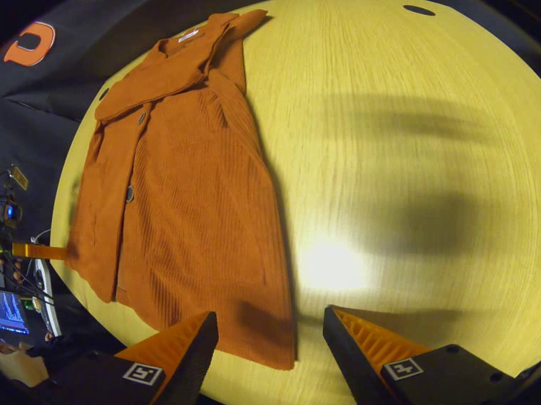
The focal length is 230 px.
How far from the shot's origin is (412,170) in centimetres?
13.6

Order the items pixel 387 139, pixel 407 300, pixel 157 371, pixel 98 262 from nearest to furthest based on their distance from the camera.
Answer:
1. pixel 157 371
2. pixel 407 300
3. pixel 387 139
4. pixel 98 262

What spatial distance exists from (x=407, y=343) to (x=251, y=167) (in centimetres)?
16.9

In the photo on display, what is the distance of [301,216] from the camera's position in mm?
163

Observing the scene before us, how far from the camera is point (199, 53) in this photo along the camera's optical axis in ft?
0.819

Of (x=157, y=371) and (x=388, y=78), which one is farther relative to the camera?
(x=388, y=78)

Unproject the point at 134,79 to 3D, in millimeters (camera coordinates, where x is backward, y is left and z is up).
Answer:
(-351, 279, 298)

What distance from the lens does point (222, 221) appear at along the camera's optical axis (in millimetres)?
178

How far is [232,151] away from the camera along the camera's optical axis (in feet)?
0.628

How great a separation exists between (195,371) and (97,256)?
0.949 ft

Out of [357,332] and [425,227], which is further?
[425,227]

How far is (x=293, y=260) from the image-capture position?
0.519ft

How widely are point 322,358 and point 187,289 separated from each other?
12.7 centimetres

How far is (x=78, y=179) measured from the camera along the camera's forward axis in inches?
15.67

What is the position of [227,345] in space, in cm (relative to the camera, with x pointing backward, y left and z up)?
(-14.6, 3.4, -12.7)

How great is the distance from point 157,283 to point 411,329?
21.3 cm

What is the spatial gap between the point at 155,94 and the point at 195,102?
10.5 centimetres

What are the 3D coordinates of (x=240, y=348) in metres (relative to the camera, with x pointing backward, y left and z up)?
(-0.141, 0.023, -0.125)

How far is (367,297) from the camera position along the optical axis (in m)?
0.129

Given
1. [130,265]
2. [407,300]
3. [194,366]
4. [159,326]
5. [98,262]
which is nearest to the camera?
[194,366]

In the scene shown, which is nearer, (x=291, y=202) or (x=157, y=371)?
(x=157, y=371)

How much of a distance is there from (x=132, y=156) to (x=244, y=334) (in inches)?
10.48

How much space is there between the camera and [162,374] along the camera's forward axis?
0.055 metres
